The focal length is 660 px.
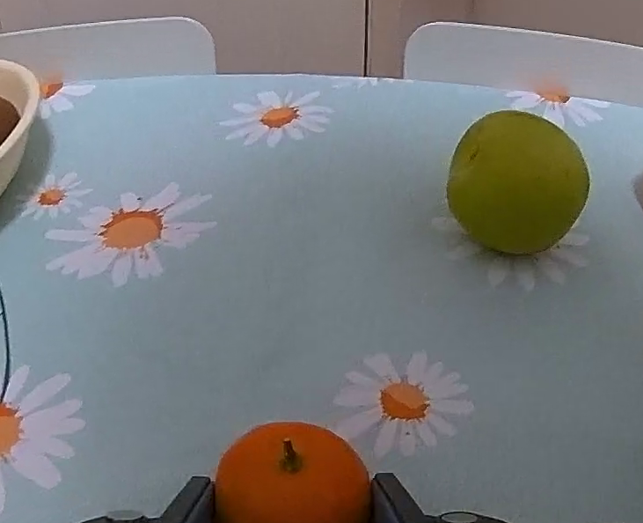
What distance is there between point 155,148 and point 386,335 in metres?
0.157

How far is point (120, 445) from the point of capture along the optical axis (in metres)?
0.180

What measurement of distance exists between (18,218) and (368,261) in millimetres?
153

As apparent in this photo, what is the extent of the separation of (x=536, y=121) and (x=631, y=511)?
13.9cm

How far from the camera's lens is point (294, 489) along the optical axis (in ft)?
0.431

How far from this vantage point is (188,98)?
0.340 meters

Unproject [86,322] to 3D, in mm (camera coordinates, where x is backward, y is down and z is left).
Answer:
(-218, 20, 82)

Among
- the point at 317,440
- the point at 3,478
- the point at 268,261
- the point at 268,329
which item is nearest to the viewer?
the point at 317,440

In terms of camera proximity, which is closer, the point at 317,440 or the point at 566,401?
the point at 317,440

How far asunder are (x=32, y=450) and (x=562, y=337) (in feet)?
0.576

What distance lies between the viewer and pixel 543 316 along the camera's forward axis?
0.725 ft

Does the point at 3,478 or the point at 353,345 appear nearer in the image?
the point at 3,478

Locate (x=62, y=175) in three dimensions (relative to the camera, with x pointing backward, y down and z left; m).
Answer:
(-0.291, -0.043, 0.121)

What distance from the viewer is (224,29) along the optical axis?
122.3 cm

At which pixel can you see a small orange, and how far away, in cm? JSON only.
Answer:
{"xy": [292, 500], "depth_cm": 13.0}

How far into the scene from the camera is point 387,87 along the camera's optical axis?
344mm

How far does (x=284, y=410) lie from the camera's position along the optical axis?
0.624 ft

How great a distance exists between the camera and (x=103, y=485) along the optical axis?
16.9 cm
